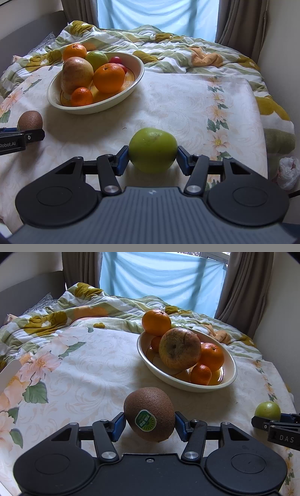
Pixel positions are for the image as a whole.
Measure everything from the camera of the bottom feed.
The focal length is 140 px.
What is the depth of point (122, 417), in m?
0.13
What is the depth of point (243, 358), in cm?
33.8
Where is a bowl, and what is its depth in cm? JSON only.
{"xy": [187, 383], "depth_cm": 18.3}
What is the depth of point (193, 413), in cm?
19.3
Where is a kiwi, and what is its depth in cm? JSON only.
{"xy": [149, 414], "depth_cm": 11.9}
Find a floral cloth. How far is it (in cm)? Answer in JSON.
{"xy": [84, 372], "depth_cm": 22.3}
